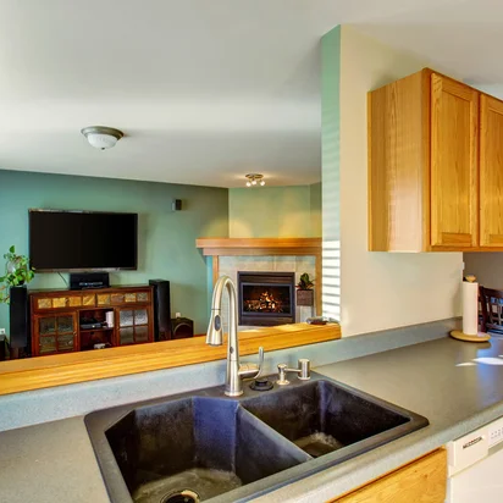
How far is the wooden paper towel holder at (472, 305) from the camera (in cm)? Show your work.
Edge pixels: (474, 275), (457, 340)
Real size ≈ 35.5 cm
Apparent size = √((474 − 457)² + (340 − 275)²) = 67 px
Focal length ≈ 380 px
Depth = focal length × real size ÷ apparent size = 380 × 35.5 ÷ 67 = 201.3 cm
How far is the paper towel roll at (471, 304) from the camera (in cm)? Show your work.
Edge pixels: (470, 281), (470, 335)
Real size ≈ 29.0 cm
Apparent size = 335 − 281 = 54 px
Depth = focal length × real size ÷ apparent size = 380 × 29.0 ÷ 54 = 204.1 cm
